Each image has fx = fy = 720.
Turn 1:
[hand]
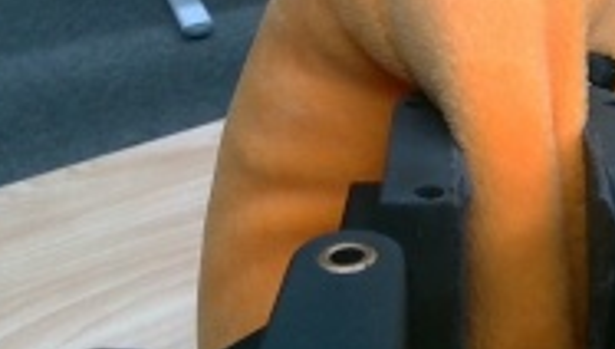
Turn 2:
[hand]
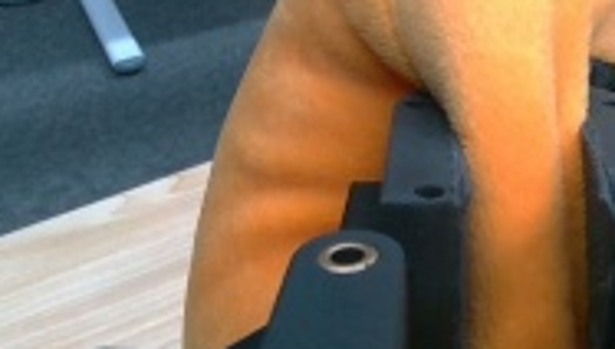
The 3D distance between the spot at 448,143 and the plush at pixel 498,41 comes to 1.4 centimetres.
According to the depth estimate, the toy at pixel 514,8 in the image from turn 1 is 8.7 centimetres from the camera.
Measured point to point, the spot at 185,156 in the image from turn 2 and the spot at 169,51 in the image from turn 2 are 35.2 centimetres apart.
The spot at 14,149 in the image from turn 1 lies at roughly 141.1 centimetres from the camera.
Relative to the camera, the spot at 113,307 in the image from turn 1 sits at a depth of 42.9 centimetres.
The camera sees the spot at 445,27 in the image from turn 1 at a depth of 8.8 centimetres.
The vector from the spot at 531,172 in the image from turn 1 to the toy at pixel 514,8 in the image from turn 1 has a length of 2.1 centimetres.
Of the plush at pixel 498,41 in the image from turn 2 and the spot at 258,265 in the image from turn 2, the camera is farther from the spot at 258,265 in the image from turn 2.
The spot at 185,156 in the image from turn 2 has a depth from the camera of 142.7 centimetres.
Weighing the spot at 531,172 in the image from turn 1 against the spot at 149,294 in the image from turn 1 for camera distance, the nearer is the spot at 531,172 in the image from turn 1.
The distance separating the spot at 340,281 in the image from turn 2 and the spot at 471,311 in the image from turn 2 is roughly 2.4 centimetres.
